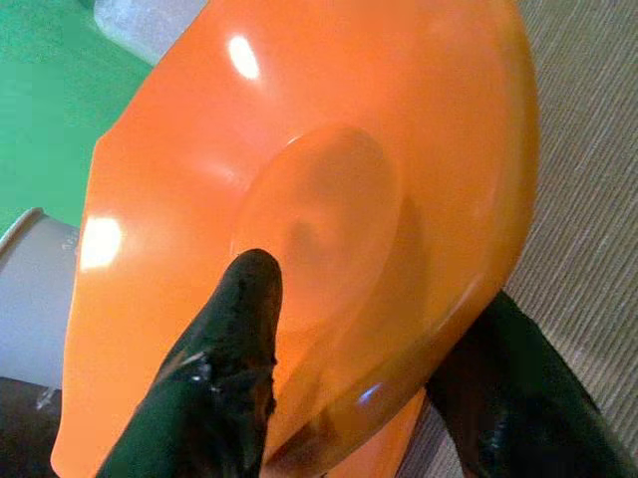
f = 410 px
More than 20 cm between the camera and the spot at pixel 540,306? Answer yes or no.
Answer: No.
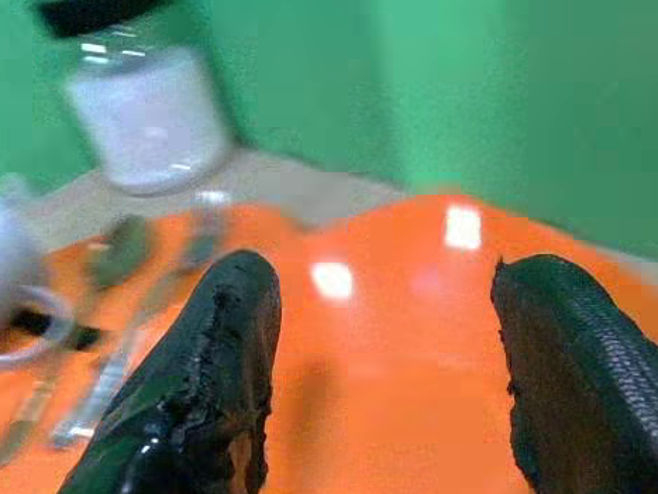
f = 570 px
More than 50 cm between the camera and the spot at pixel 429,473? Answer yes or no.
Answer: No.
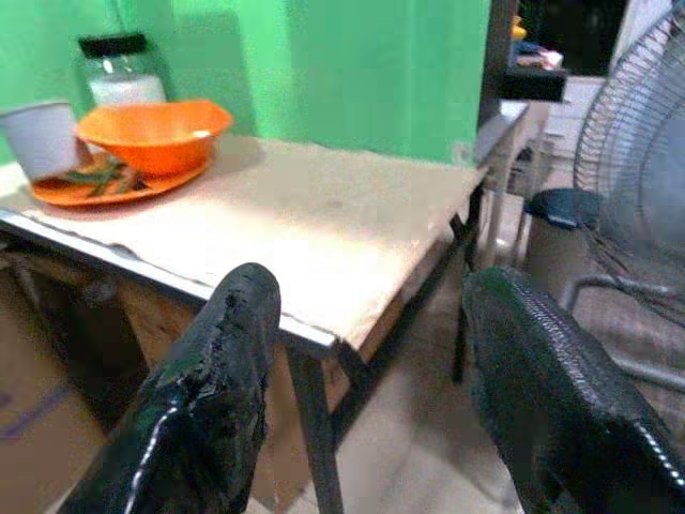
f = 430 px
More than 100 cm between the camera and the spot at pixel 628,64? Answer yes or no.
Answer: No.
